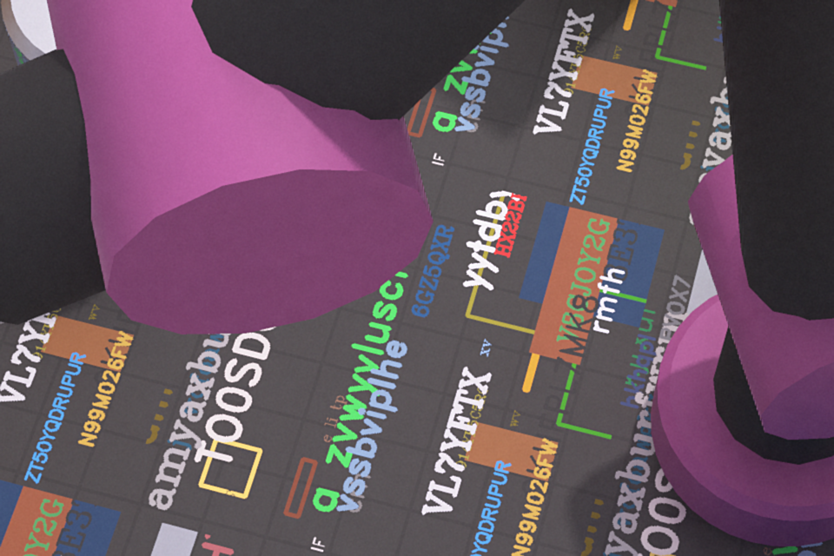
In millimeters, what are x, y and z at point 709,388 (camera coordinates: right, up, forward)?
(105, -40, 789)

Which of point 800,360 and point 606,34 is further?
point 606,34

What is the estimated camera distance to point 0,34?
899 mm

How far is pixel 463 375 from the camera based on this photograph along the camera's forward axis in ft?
2.725

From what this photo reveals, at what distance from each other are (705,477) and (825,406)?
0.092m

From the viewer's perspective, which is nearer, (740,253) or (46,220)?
(46,220)

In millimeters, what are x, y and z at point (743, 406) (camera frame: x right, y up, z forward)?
(112, -44, 756)

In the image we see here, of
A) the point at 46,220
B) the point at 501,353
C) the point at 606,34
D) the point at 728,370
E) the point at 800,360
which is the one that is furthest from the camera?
the point at 606,34

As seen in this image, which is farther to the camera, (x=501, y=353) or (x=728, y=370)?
(x=501, y=353)

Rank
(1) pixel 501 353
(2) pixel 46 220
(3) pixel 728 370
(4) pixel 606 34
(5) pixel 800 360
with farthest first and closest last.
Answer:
1. (4) pixel 606 34
2. (1) pixel 501 353
3. (3) pixel 728 370
4. (5) pixel 800 360
5. (2) pixel 46 220

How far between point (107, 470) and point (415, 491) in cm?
11.5

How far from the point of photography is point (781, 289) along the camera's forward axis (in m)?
0.659

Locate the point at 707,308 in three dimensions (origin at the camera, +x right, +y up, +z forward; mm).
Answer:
(106, -11, 803)

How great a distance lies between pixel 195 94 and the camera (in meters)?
0.455

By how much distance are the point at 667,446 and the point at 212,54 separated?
0.372 metres

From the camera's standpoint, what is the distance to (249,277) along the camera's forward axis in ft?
1.586

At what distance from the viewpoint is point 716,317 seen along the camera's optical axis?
802mm

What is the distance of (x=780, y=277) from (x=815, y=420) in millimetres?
72

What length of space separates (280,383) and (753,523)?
0.604ft

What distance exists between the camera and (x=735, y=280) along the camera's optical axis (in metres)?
0.694

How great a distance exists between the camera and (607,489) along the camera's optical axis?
0.810 metres

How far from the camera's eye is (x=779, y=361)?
0.674 m

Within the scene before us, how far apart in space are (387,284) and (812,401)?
213 millimetres
